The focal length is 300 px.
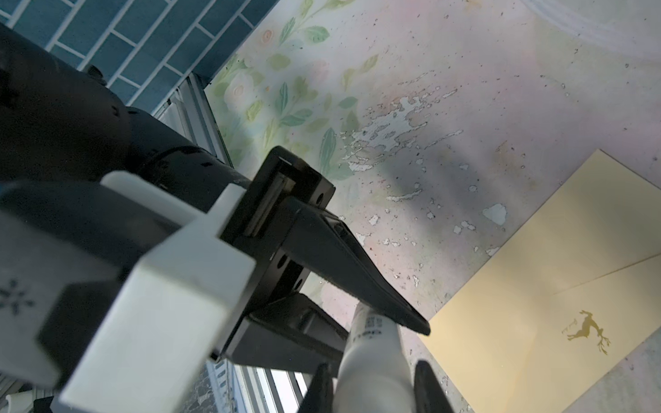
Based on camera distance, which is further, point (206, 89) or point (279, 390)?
point (206, 89)

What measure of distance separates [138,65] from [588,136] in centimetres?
68.2

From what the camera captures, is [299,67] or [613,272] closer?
[613,272]

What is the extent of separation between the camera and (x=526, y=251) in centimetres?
24.8

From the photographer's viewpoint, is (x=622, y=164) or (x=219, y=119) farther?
(x=219, y=119)

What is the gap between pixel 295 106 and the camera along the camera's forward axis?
17.73 inches

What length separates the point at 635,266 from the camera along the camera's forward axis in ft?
0.672

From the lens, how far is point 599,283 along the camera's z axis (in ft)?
0.705

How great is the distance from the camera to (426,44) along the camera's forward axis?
1.152ft

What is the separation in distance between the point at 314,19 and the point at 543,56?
0.329 meters

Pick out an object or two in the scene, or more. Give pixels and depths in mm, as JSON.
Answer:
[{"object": "white glue stick", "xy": [371, 388], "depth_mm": 81}]

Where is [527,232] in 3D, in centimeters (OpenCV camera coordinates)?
(17.6, 2.1, 25.0)

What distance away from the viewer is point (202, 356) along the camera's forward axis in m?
0.057

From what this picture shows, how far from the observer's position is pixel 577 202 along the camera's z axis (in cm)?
23.4

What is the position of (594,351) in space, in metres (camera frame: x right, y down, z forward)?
(0.202, 0.104, 0.209)

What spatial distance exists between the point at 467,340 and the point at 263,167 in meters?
0.235

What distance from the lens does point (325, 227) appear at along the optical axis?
0.425 feet

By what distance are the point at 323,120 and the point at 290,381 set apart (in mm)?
302
